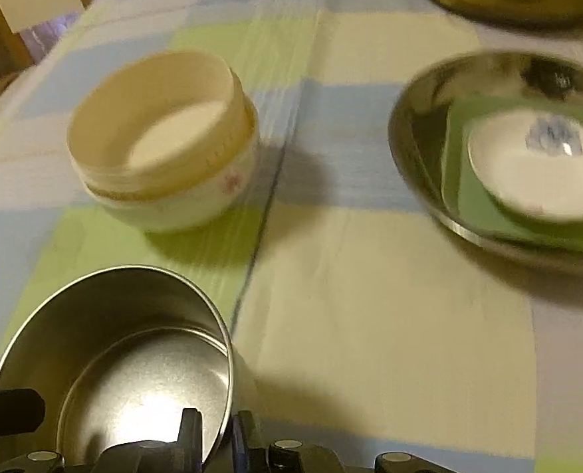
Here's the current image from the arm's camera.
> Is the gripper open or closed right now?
I can't tell, because only some black parts show along the edges of the view.
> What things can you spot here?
Stacked bowls, metal containers, green dish, small white dish, checked cloth
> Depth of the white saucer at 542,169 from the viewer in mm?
311 mm
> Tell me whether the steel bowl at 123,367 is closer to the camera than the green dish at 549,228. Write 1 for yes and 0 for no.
1
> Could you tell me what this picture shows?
Several pieces of metal and pale tableware sit on a pastel checked cloth, with black machine parts showing along the bottom edge.
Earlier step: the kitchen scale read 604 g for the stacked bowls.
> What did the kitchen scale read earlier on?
The kitchen scale read 604 g.
